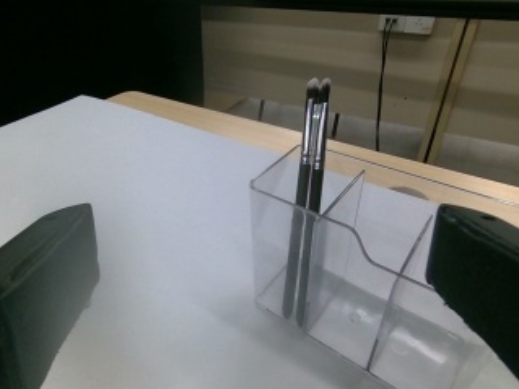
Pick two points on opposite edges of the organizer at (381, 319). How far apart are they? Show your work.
True span: about 11.5 cm
Opposite edges: (353, 362), (407, 173)
Apparent span = sqrt((407 - 353)^2 + (362 - 173)^2) = 197 px
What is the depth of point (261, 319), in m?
0.239
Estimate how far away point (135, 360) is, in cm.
22.0
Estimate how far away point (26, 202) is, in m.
0.367
